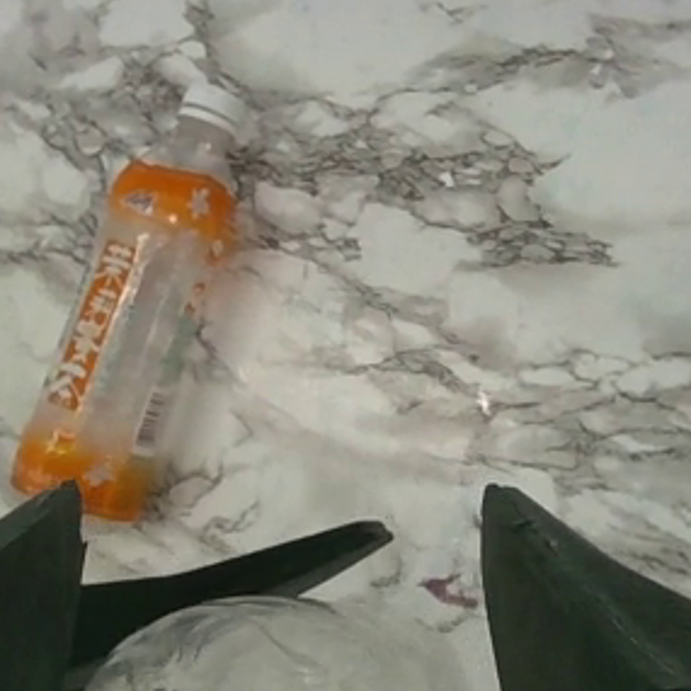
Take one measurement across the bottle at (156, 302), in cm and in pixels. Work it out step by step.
Real span ≈ 5.7 cm
Edge pixels: (85, 279), (200, 317)
Apparent span = √((200 - 85)² + (317 - 279)²) = 121 px
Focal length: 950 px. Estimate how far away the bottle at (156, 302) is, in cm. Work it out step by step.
Depth = focal length × real span / apparent span = 950 × 5.7 / 121 = 44.8 cm
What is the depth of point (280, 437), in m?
0.478
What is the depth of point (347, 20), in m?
0.498
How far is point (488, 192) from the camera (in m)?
0.462
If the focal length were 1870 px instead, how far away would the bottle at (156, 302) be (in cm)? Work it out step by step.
Depth = focal length × real span / apparent span = 1870 × 5.7 / 121 = 88.1 cm
